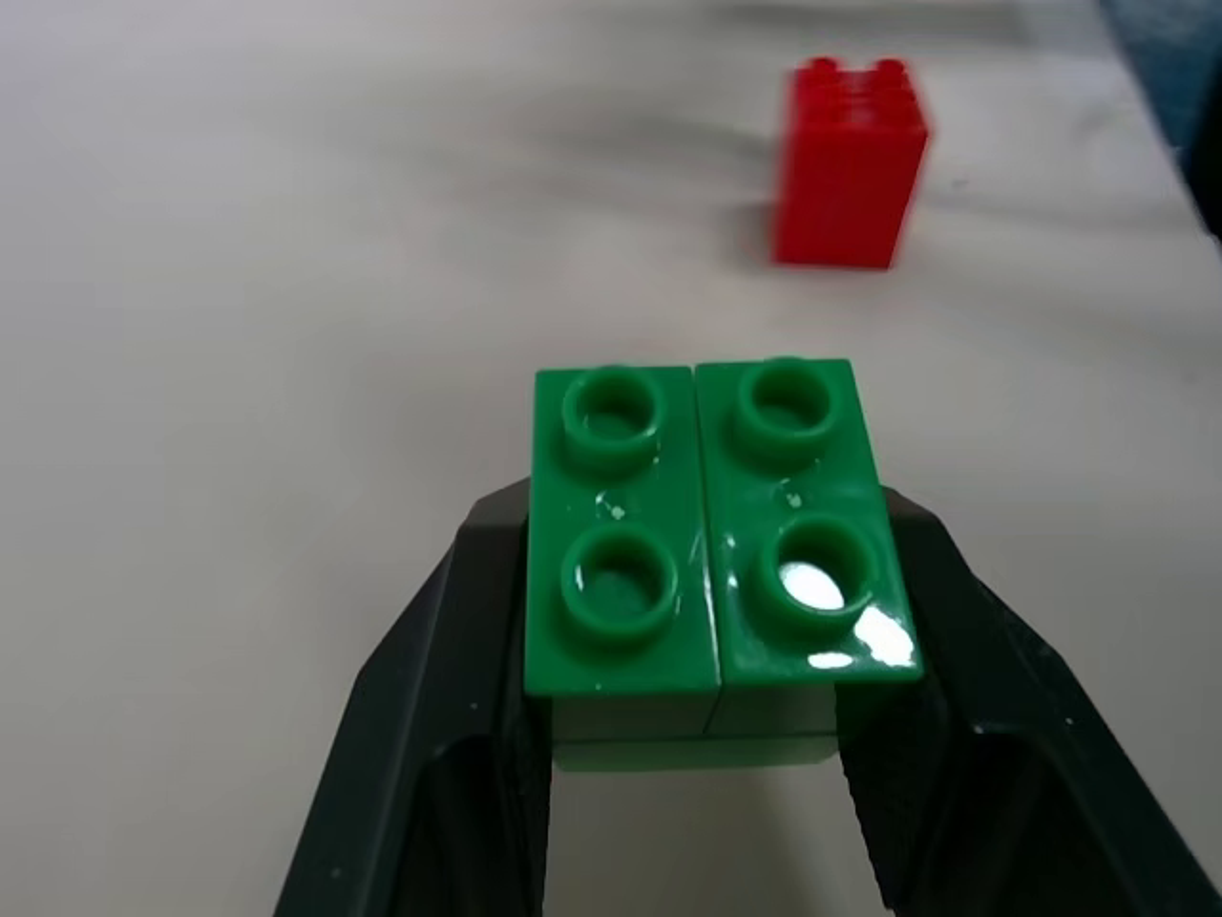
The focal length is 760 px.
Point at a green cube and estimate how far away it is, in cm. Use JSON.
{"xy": [621, 644], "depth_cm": 6.3}
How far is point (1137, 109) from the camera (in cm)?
25.5
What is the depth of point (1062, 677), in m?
0.063
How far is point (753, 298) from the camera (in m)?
0.186
